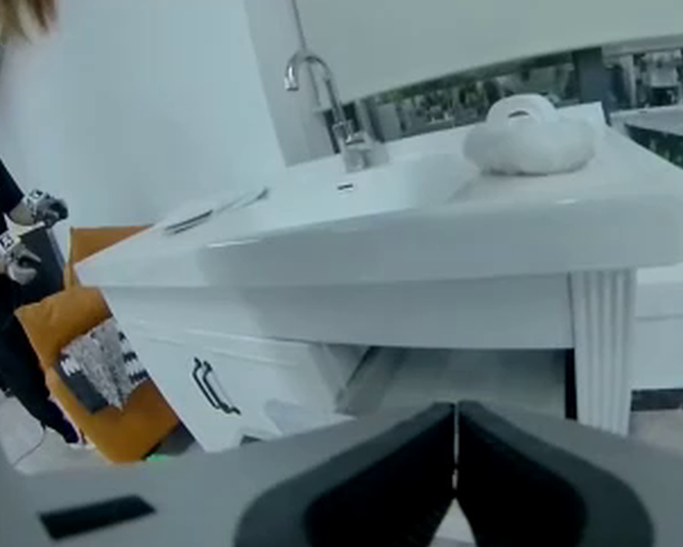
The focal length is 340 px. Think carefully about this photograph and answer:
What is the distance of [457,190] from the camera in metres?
0.380

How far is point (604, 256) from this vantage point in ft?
0.506

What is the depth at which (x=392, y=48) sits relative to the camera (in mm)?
770

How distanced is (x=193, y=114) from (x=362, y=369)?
3.161 feet

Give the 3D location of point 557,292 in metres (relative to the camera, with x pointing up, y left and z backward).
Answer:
(-0.018, -0.157, -0.218)

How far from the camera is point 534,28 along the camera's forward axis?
0.557m

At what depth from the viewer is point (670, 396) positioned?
61.2 centimetres

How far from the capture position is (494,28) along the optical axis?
23.99 inches

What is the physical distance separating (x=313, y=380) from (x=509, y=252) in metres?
0.334

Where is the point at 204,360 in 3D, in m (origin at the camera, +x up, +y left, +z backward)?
(-0.148, 0.236, -0.605)

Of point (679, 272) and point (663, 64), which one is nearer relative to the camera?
point (679, 272)

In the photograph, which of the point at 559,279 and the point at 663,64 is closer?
the point at 559,279

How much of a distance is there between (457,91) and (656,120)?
83.5 centimetres

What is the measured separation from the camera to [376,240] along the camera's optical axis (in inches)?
9.43

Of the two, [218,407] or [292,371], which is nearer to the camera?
[292,371]

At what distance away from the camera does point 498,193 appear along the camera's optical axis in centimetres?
30.8

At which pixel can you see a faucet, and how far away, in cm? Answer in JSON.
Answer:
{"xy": [353, 150], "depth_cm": 70.3}

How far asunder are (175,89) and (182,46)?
0.138 metres
